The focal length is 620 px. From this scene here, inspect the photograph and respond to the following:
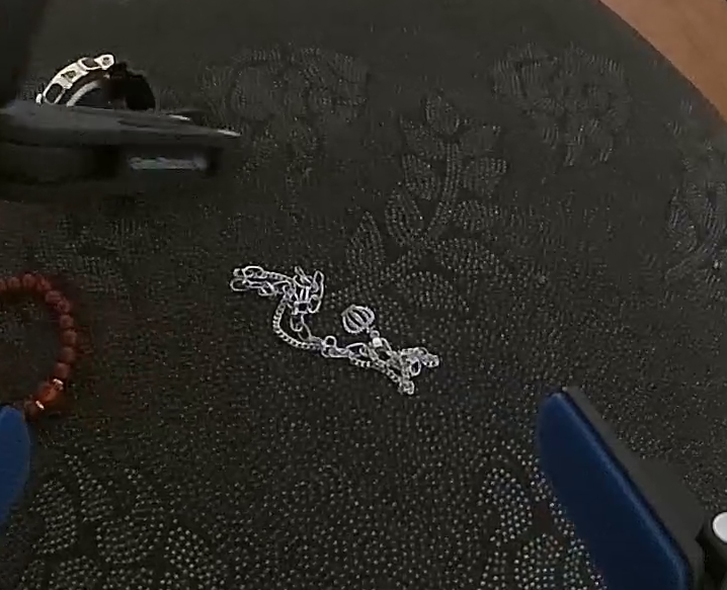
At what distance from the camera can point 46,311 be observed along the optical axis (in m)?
0.240

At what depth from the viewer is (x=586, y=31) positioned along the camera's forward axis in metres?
0.371

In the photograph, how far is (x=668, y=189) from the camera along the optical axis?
302 mm

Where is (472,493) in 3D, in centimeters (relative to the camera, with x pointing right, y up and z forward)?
(4.1, -7.3, 21.7)

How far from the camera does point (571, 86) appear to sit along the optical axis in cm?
33.9

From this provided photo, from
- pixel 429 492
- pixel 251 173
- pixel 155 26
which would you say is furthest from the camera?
pixel 155 26

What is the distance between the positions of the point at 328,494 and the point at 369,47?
0.253 metres

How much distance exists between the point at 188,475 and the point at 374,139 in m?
0.183

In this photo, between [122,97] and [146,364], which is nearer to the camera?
[146,364]

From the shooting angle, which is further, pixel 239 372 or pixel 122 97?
pixel 122 97

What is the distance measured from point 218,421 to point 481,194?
0.159 meters

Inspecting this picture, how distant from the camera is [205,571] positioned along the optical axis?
19.5 cm

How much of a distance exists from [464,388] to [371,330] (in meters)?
0.044

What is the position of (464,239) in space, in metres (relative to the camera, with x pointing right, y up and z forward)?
(0.045, 0.024, 0.275)

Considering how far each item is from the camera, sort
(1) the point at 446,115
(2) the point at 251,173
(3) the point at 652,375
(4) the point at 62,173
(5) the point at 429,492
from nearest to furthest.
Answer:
(4) the point at 62,173
(5) the point at 429,492
(3) the point at 652,375
(2) the point at 251,173
(1) the point at 446,115

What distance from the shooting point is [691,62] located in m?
1.116

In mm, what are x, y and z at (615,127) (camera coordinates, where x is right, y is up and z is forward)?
(145, 91, 323)

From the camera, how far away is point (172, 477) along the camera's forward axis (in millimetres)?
212

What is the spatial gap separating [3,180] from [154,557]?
0.139 metres

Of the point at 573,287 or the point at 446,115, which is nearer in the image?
the point at 573,287

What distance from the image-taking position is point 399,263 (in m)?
0.266

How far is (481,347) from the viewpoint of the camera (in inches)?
9.77

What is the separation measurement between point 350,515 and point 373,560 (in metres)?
0.018
